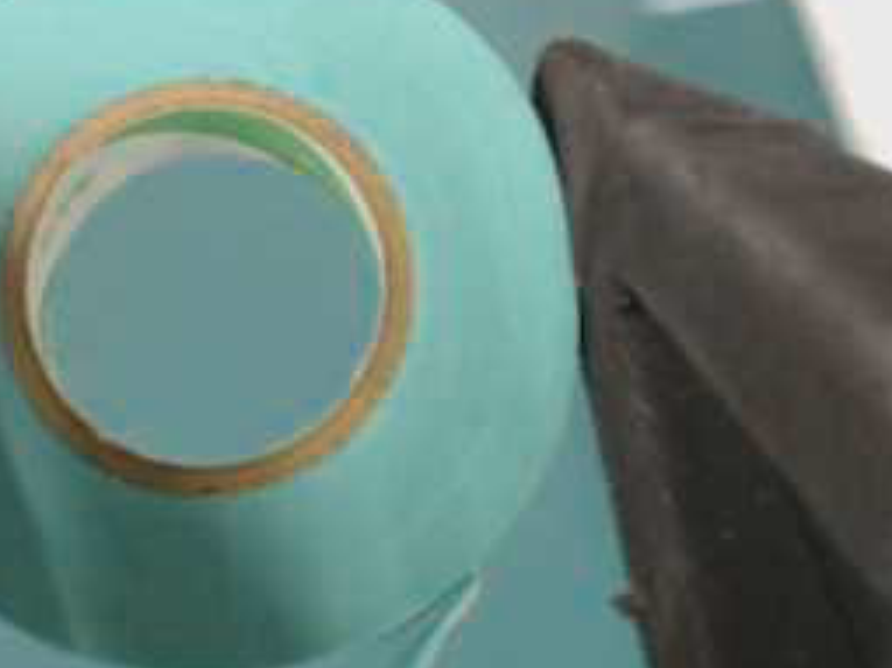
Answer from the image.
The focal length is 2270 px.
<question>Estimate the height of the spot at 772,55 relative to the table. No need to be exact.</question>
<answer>0cm</answer>
